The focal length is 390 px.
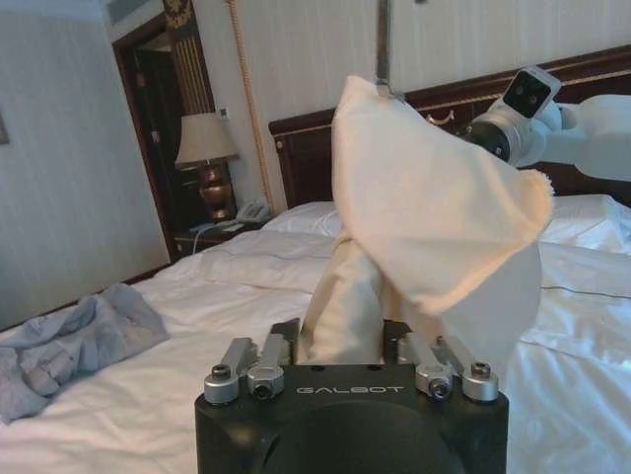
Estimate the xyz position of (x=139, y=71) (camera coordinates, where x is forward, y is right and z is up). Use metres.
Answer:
(3.418, -1.582, 1.514)

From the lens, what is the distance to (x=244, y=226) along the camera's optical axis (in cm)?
240.6

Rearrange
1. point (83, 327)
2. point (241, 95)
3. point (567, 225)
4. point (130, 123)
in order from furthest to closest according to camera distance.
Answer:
1. point (130, 123)
2. point (241, 95)
3. point (567, 225)
4. point (83, 327)

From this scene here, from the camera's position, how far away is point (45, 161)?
3005 mm

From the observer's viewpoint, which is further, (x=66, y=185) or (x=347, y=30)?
(x=66, y=185)

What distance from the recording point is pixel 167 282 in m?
1.624

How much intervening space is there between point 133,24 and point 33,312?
240.0 cm

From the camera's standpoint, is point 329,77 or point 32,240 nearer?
point 329,77

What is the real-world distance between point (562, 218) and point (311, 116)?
1.408m

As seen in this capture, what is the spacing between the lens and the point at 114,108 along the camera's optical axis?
3391 mm

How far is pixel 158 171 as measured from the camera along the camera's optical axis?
359.1 centimetres

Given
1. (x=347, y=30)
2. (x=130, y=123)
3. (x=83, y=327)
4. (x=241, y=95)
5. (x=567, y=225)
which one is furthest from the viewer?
(x=130, y=123)

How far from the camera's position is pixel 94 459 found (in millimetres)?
648

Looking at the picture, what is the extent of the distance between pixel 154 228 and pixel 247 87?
6.085 ft

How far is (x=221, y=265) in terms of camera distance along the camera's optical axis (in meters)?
1.552

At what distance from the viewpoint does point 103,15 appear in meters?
3.272

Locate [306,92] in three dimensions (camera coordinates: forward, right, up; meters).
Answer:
(2.280, -0.069, 0.882)

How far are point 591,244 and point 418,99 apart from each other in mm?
1005

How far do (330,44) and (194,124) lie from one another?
1002 millimetres

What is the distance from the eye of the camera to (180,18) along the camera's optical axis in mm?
2700

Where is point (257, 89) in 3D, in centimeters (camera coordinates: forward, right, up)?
(249.2, -38.6, 98.4)

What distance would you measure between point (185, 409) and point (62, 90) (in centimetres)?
331.3

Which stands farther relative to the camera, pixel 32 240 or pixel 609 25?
pixel 32 240
